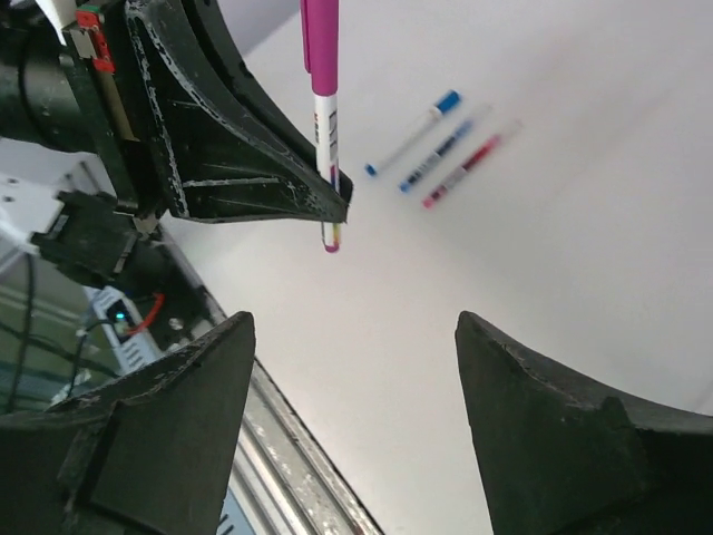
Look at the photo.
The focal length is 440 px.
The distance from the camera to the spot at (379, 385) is 41cm.
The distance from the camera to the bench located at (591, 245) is 41cm.
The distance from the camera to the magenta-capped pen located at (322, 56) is 17cm.
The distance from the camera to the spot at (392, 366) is 41cm.
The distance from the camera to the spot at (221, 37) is 19cm.
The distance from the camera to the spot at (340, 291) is 46cm.
